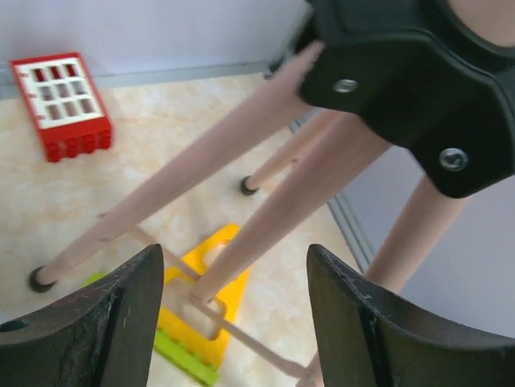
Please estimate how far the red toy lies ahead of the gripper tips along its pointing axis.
The along-axis distance from the fingertips to the red toy works out to 21.2 centimeters.

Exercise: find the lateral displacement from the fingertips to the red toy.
Centering the tool tip on the red toy calls for a sideways translation of 16.5 centimeters left.

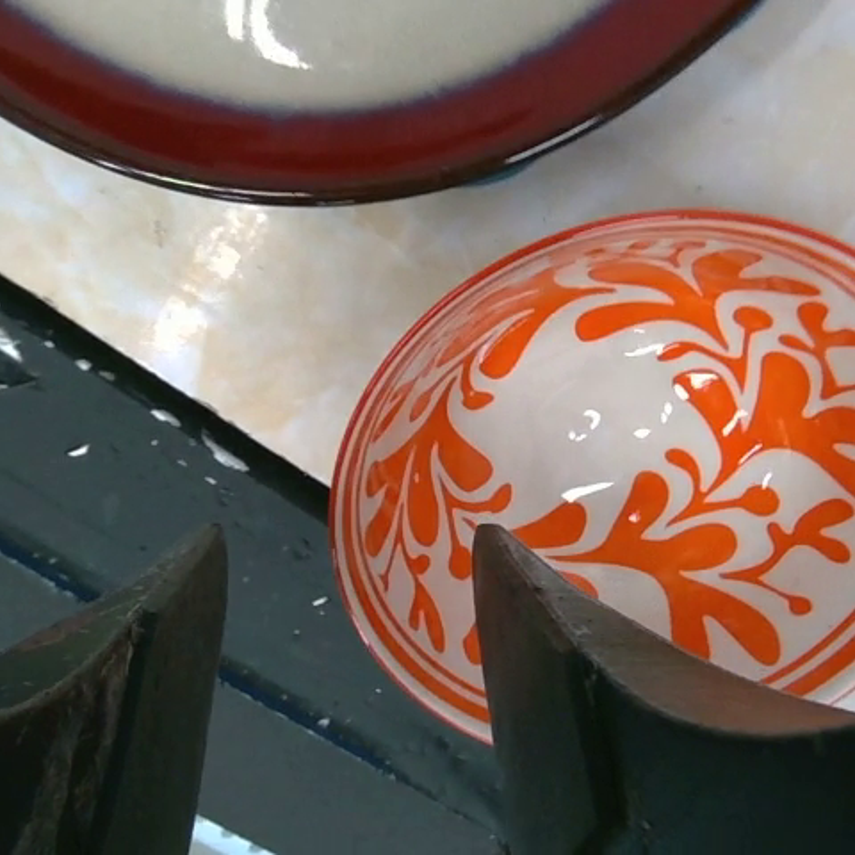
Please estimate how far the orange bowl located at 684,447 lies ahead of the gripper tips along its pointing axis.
The along-axis distance from the fingertips to the orange bowl located at 684,447 works out to 2.4 centimeters.

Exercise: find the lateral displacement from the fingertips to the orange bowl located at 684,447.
Centering the tool tip on the orange bowl located at 684,447 calls for a sideways translation of 7.2 centimeters right.

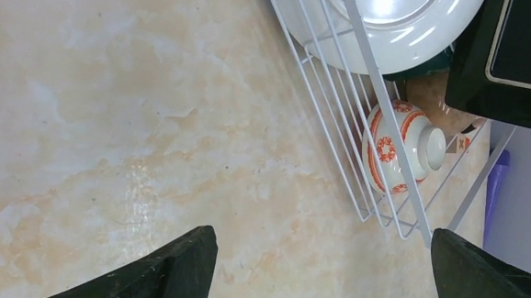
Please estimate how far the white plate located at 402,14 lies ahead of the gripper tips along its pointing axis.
The along-axis distance from the fingertips to the white plate located at 402,14 works out to 24.4 centimeters.

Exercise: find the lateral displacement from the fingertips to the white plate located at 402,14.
Centering the tool tip on the white plate located at 402,14 calls for a sideways translation of 6.8 centimeters right.

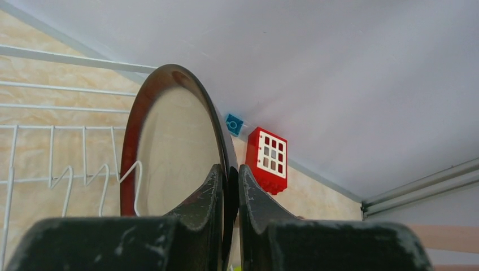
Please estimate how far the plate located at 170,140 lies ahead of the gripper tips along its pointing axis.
The along-axis distance from the fingertips to the plate located at 170,140 works out to 6.5 centimeters.

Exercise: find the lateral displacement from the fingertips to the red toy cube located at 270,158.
Centering the tool tip on the red toy cube located at 270,158 calls for a sideways translation of 5.5 centimeters right.

